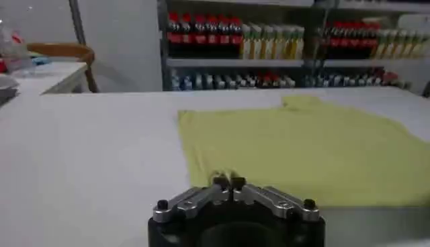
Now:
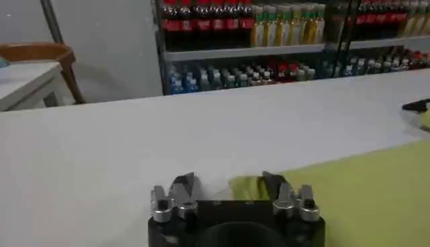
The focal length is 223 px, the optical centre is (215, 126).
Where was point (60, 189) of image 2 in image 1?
[93, 130]
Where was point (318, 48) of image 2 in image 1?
[298, 64]
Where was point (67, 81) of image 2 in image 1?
[87, 76]
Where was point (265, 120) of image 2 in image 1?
[209, 109]
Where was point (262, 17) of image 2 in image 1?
[249, 35]
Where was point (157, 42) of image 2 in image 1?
[161, 51]
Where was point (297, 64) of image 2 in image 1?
[281, 75]
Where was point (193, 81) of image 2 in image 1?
[189, 84]
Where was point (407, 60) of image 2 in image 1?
[380, 79]
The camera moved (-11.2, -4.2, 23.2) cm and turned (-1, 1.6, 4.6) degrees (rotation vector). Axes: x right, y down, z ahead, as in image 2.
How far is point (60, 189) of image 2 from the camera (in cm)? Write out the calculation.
Match in image 1: (93, 130)
Lens distortion: small
Corrected for the turn = (93, 130) rotated by (1, -1.6, -4.6) degrees = (85, 136)
Parallax in y = 136 − 189 = -53 px
Pixels from centre = 136 − 126 = 10 px
Depth = (focal length × move down − pixels from centre × move ahead) ÷ parallax = (223 × (-4.2) − 10 × 23.2) ÷ (-53) = (-936.6 − 232) ÷ (-53) = -1168.6 ÷ (-53) = 22.0 cm
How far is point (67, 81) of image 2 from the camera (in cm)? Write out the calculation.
Match in image 1: (87, 76)
Lens distortion: small
Corrected for the turn = (87, 76) rotated by (1, -1.6, -4.6) degrees = (74, 82)
Parallax in x = 74 − 67 = 7 px, too small to triangulate
Estimated depth ≈ 110.2 cm
